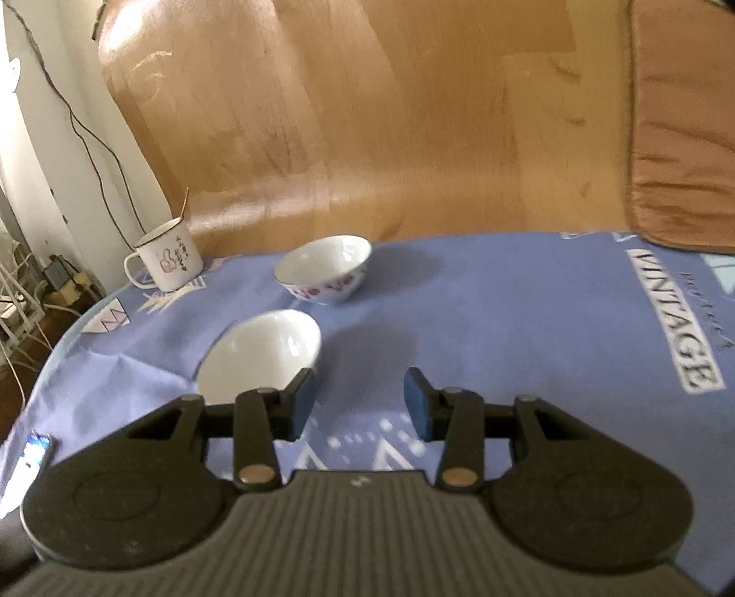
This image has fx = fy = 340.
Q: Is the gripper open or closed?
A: It is open.
Q: Which of point <247, 218> and the mug at <168, 262> is the camera farther from? Answer in a sentence.
A: Between point <247, 218> and the mug at <168, 262>, the one lying at greater depth is point <247, 218>.
Q: Where along the depth axis is point <375, 68>, counting from the camera, in millimeters? Answer in a sentence.
A: Point <375, 68> lies at roughly 321mm from the camera.
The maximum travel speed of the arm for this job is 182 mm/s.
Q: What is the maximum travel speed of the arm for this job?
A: 182 mm/s
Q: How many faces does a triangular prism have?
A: Five faces
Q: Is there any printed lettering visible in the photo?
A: Yes, there is.
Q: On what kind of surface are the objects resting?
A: They are resting on a surface covered with a blue printed cloth.
Q: camera to point <465, 74> distance pls
In millimeters, please. Answer in a sentence.
A: Point <465, 74> has a depth from the camera of 295mm.
Q: Determine whether point <238, 423> is positioned farther from the camera than point <89, 205>.
A: no
